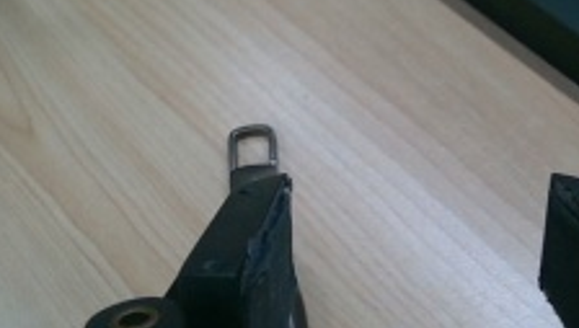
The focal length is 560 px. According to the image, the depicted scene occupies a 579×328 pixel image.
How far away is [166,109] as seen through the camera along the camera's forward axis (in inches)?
11.03

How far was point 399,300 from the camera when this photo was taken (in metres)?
0.23

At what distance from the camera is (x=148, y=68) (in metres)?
0.29

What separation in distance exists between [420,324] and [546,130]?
108 mm

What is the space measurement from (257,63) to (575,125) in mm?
156

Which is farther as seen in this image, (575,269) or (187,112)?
(187,112)

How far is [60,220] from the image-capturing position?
26.3 cm

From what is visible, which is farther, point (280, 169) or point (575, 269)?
point (280, 169)

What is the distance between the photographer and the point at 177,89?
285 millimetres

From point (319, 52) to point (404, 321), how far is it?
0.14 m

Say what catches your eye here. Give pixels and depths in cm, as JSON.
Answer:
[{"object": "key fob", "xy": [254, 153], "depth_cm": 26.4}]

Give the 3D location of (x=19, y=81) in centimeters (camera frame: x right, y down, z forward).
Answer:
(-13.1, -4.0, 29.9)

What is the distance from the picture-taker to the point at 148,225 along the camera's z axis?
25.6cm

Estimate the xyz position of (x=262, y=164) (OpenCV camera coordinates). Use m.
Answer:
(-0.011, 0.000, 0.255)

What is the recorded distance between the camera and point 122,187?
0.872 ft

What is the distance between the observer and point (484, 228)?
0.766 ft

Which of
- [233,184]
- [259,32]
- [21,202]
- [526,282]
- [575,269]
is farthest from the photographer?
[259,32]

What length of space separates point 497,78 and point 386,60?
0.06 meters
